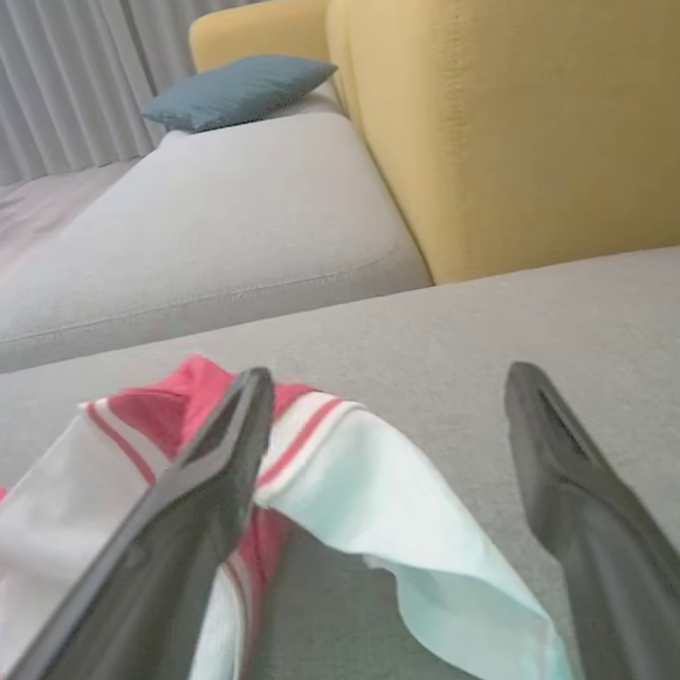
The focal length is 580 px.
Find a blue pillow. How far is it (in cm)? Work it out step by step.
Position in the image: (242, 90)
Opposite edges: (157, 121), (326, 62)
Span in the image = √((326 − 157)² + (121 − 62)²) = 179 px
Physical span ≈ 54.6 cm
Depth = focal length × physical span / span in the image = 580 × 54.6 / 179 = 176.9 cm
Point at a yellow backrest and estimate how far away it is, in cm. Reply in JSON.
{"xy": [538, 32], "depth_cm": 49.6}
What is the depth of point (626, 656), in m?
0.061
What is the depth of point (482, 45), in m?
0.504
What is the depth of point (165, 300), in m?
0.647
